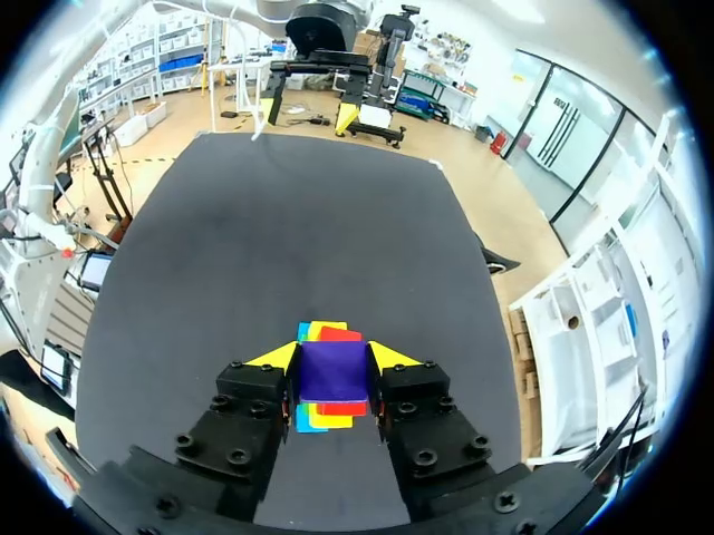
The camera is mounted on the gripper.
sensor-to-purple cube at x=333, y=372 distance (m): 0.1
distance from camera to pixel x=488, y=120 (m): 3.5
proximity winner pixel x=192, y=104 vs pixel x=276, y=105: pixel x=276, y=105
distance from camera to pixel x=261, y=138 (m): 0.5
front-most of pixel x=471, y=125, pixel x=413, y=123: pixel x=413, y=123
